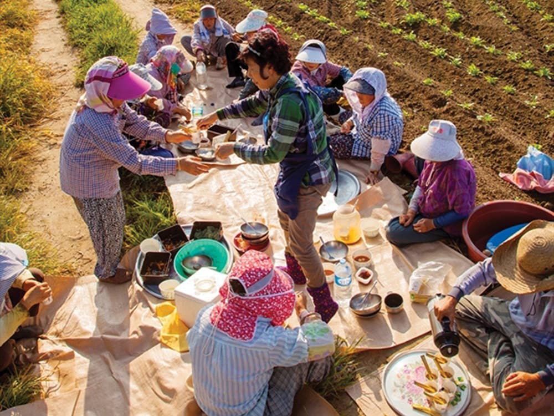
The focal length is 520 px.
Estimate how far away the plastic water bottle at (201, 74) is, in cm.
712.5
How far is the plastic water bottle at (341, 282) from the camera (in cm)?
407.8
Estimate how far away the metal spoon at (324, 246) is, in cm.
442.2
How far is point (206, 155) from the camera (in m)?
5.75
